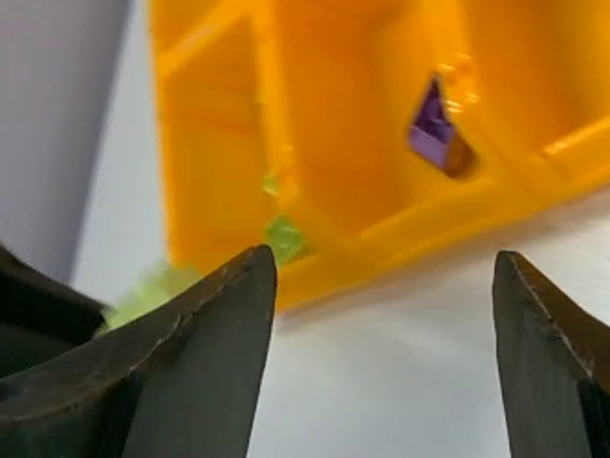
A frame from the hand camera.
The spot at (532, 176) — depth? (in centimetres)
Somewhere near 31.2 centimetres.
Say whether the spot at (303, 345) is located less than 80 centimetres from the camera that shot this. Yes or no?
Yes.
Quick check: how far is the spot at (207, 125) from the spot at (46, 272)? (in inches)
roughly 14.0 inches
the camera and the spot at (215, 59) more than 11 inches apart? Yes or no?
Yes.
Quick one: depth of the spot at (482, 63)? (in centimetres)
I'd say 30.4 centimetres.
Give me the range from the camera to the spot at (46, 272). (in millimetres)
Around 787 millimetres.
